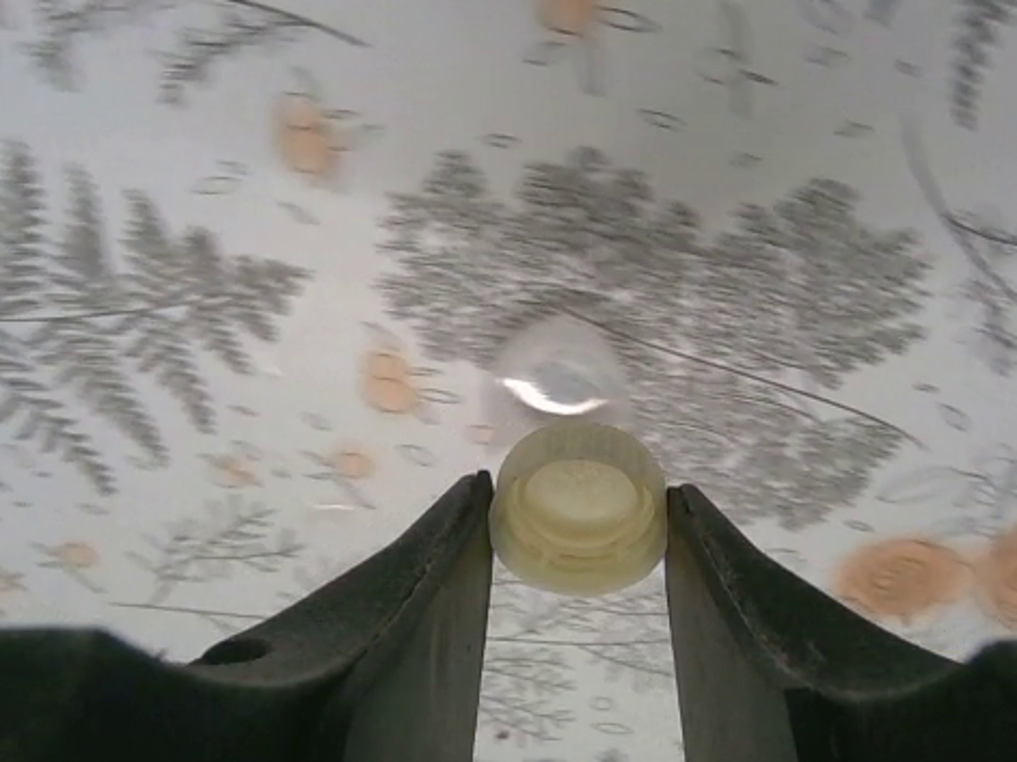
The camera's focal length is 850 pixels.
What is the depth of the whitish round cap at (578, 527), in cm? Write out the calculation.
True size ≈ 2.9 cm
Edge pixels: (578, 422), (578, 594)
Size in pixels = 594 - 422 = 172 px
Depth = focal length * true size / size in pixels = 850 * 2.9 / 172 = 14.3 cm
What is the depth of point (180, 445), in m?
0.215
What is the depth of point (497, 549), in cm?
14.0
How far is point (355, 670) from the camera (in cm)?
6.6
